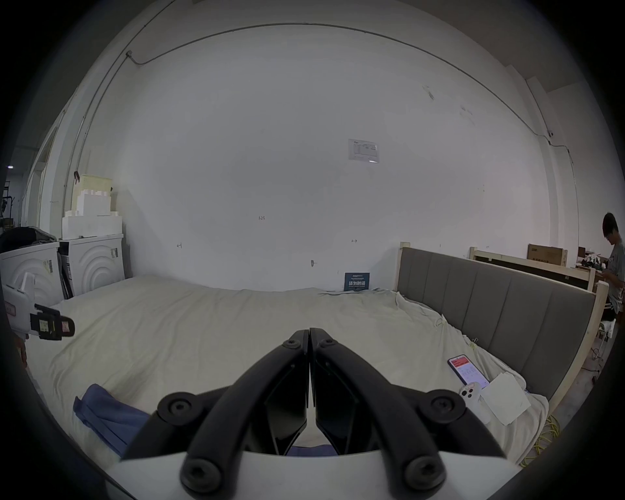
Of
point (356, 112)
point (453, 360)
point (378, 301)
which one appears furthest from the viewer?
point (356, 112)

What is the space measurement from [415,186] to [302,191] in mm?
831

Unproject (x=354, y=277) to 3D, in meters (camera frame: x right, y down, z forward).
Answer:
(0.281, 0.179, 1.220)

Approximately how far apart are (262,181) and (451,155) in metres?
1.565

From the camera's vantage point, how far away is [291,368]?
0.071 m

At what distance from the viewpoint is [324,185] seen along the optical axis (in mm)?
1143

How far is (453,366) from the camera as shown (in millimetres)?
382

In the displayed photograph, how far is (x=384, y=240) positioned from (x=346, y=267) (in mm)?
329

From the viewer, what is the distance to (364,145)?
3.690 ft

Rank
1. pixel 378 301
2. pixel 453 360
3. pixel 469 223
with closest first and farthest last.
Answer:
pixel 453 360, pixel 378 301, pixel 469 223

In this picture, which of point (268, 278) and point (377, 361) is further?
point (268, 278)

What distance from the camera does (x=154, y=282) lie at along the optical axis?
968 millimetres

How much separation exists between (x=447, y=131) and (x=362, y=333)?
5.839 ft

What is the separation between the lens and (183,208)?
109.8cm

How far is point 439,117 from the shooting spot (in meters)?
1.115

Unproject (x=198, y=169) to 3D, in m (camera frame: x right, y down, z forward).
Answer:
(-0.809, -0.579, 1.073)

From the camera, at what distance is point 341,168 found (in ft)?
3.728

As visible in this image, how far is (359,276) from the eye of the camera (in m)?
1.222

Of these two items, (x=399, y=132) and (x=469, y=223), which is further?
(x=469, y=223)

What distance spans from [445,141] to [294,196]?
1.404 metres

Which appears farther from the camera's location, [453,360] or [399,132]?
[399,132]

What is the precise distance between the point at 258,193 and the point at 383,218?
0.842m

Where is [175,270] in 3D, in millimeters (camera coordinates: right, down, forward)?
(-1032, 146, 1140)
